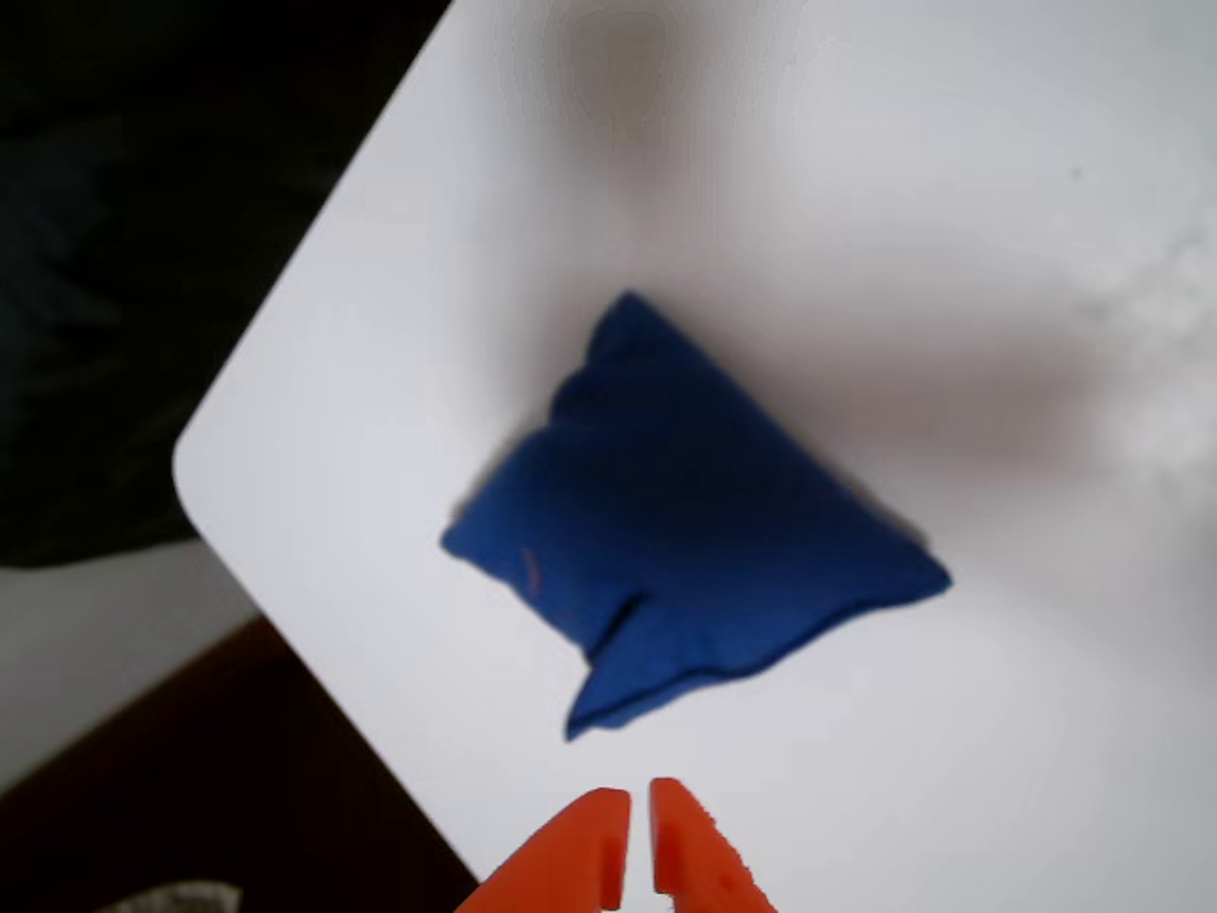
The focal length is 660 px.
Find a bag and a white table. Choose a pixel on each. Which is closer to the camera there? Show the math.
Bag: at (696, 525), depth ≈ 17.2 cm
White table: at (989, 227), depth ≈ 14.4 cm
Depths: 14.4 < 17.2
Closer to the camera: white table
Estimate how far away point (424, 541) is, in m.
0.238
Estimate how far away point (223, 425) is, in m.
0.257
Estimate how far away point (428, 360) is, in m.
0.210
